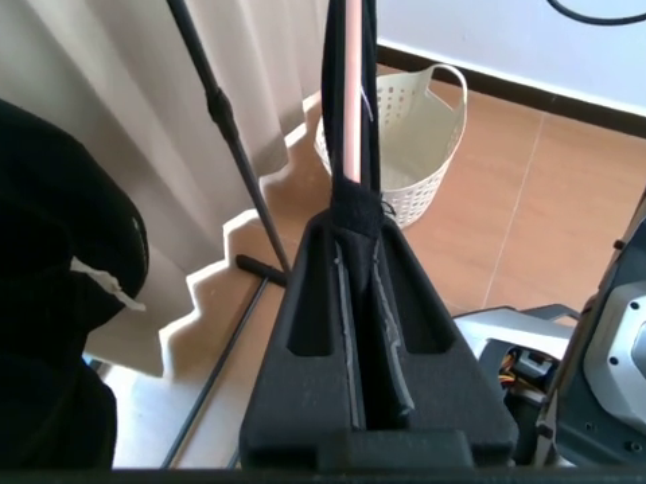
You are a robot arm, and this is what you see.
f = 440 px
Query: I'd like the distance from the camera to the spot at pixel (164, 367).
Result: 1.304 m from the camera.
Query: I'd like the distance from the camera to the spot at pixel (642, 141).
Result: 1.487 m from the camera.
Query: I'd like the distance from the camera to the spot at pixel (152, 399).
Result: 1.269 m from the camera.
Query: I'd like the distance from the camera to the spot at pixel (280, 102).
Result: 1.308 m from the camera.
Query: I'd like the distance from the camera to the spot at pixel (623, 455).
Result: 0.375 m from the camera.
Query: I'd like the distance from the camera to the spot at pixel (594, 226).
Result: 1.386 m from the camera.
